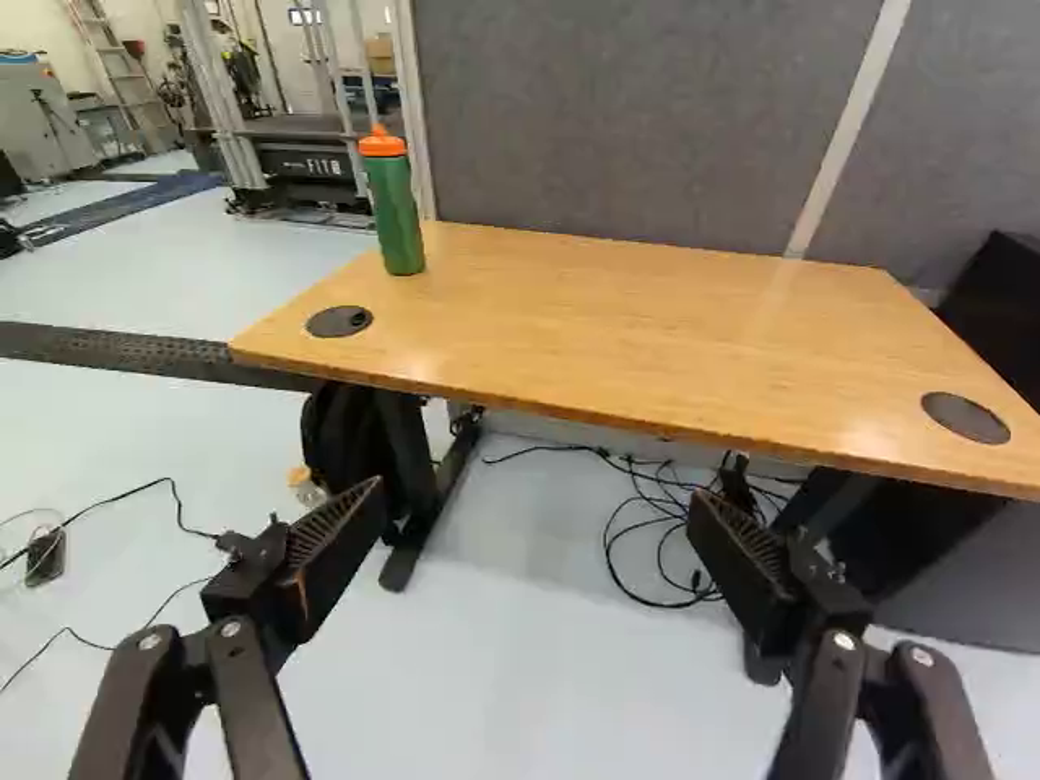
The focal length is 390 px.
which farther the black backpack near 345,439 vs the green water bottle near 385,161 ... The black backpack
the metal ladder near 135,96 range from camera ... 476.1 centimeters
